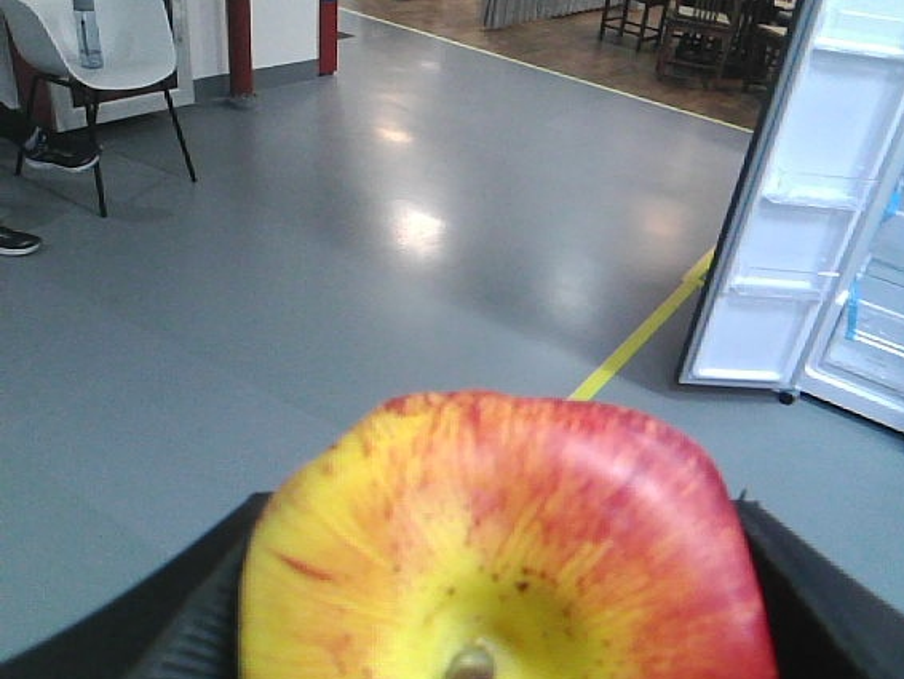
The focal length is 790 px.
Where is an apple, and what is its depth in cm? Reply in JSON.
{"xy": [499, 580], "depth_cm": 9.3}
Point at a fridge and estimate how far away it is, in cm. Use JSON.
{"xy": [874, 221], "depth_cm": 215.6}
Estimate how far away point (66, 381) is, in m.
2.072
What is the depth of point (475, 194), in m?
3.552
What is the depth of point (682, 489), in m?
0.095
